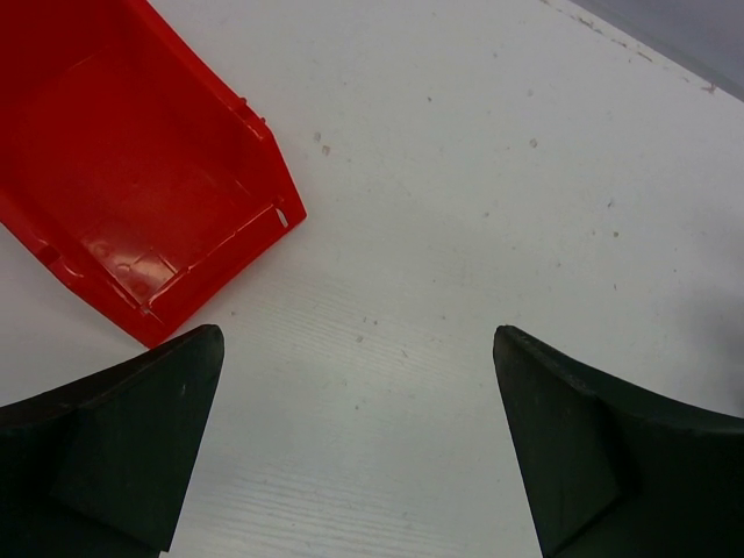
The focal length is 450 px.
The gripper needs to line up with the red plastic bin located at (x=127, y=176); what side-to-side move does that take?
Estimate: 15.0 centimetres to the left.
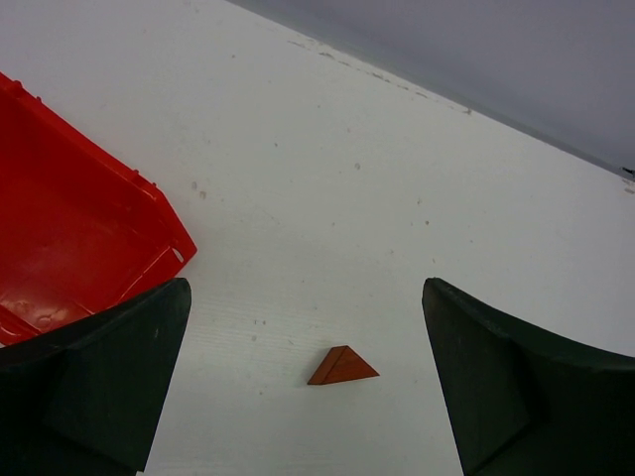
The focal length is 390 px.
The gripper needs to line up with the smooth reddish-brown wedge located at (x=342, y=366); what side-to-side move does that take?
Estimate: 2.5 centimetres to the right.
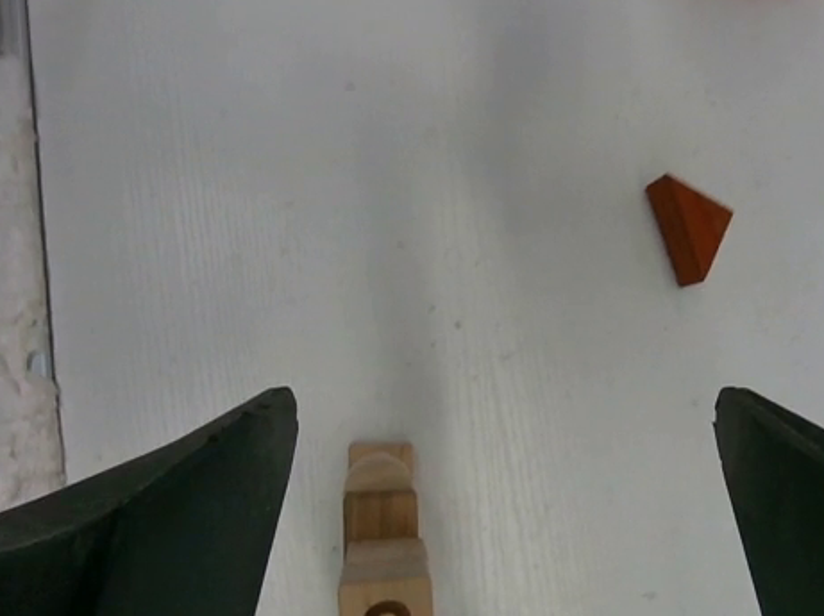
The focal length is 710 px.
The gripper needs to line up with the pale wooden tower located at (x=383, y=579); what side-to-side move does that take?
Estimate: 4.2 centimetres to the left.
